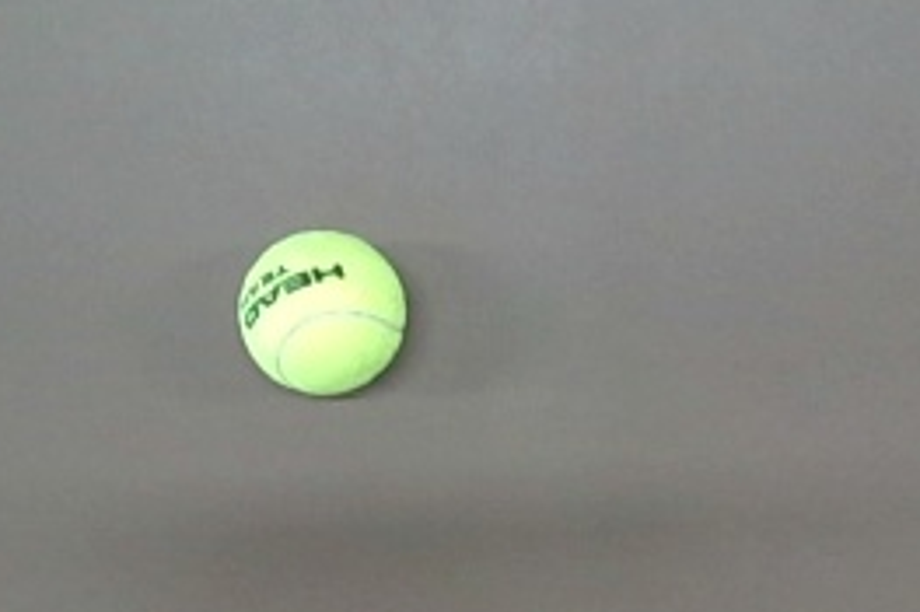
- depth at the yellow-green tennis ball: 20.6 in
- the yellow-green tennis ball measured width: 2.6 in
